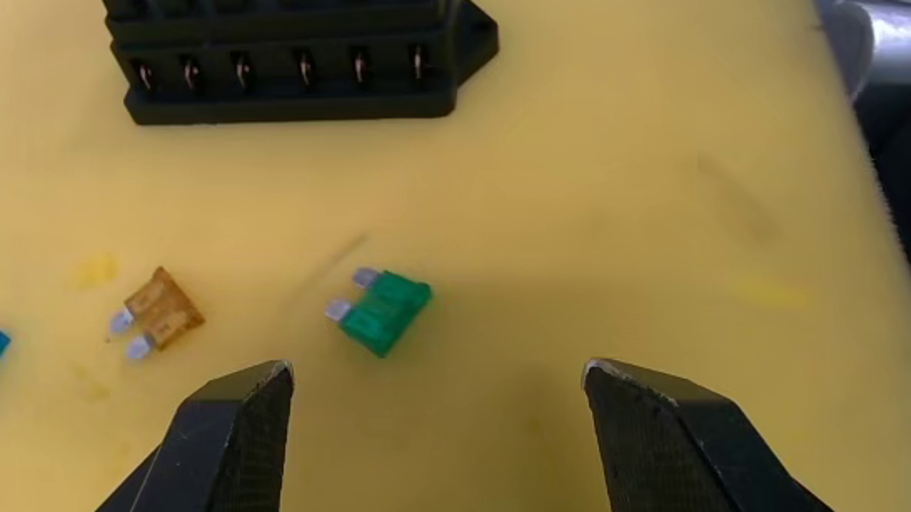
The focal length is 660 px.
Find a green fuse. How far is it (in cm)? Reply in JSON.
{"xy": [394, 299], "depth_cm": 13.6}
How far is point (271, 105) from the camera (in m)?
0.17
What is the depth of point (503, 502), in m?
0.10
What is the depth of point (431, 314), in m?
0.13
